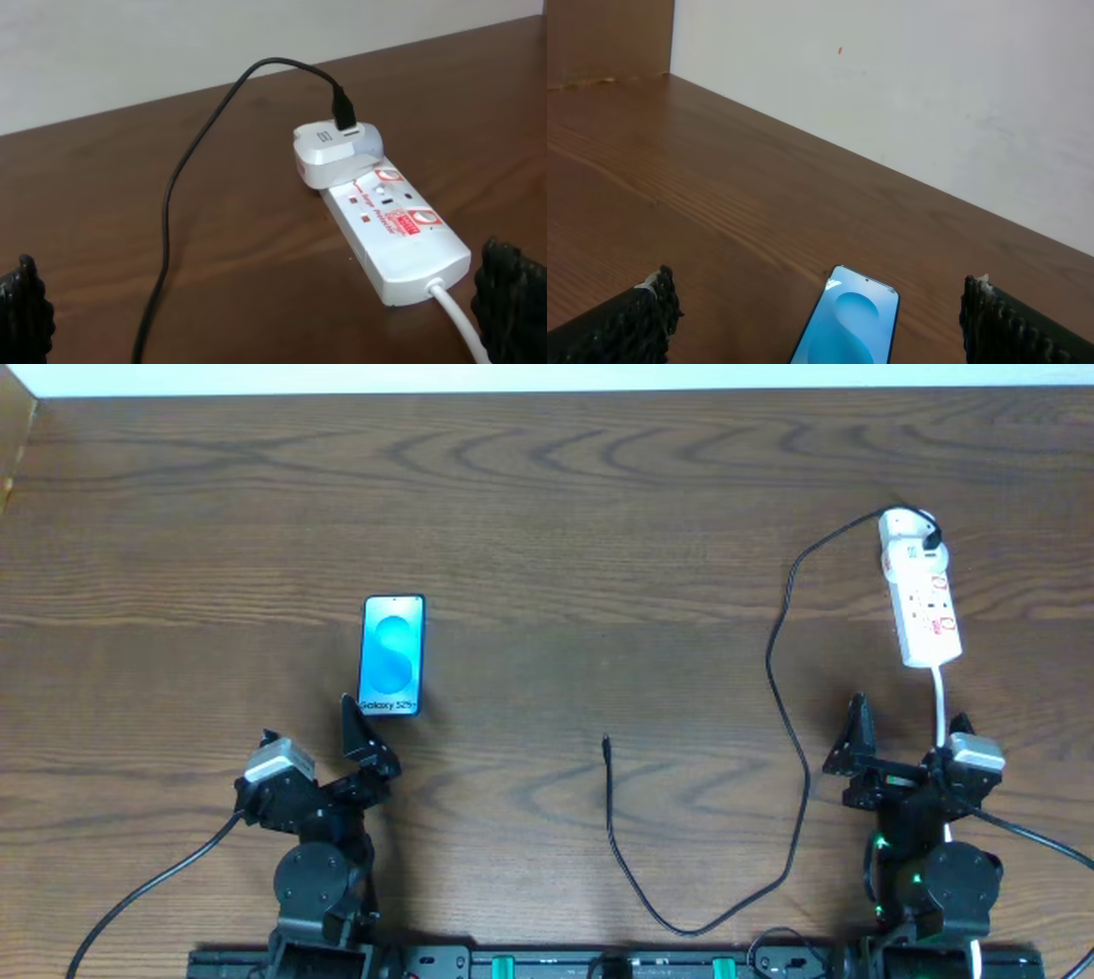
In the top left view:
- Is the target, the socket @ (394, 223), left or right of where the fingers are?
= right
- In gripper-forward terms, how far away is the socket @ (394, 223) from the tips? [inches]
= 7.1
